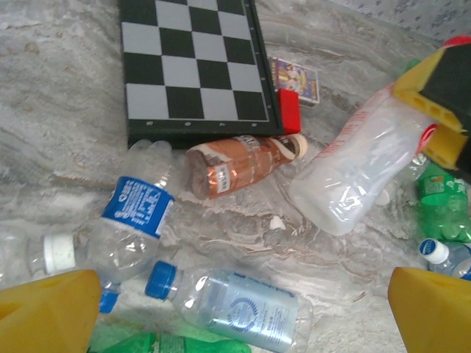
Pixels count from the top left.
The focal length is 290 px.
**Question:** Using a heat-style depth colormap where near is light and far is dark, would the red block at pixel (288,98) or the green bottle at pixel (141,342) be the lighter patch? Answer the green bottle at pixel (141,342) or the red block at pixel (288,98).
**Answer:** The green bottle.

**Question:** If the green bottle at pixel (141,342) were pushed straight away from the brownish-orange bottle at pixel (224,165), which way would it move from the camera's view, left or right?
**Answer:** Left.

**Question:** If the brownish-orange bottle at pixel (224,165) tows the green bottle at pixel (141,342) behind it, which way is the pair heading in the image, right or left?
**Answer:** Right.

**Question:** Quick one, camera's view: which side of the red block at pixel (288,98) is closer to the gripper, right or left?
**Answer:** Left.

**Question:** With equal real widths, which would appear narrower in the image: the green bottle at pixel (141,342) or the red block at pixel (288,98)?
**Answer:** The red block.

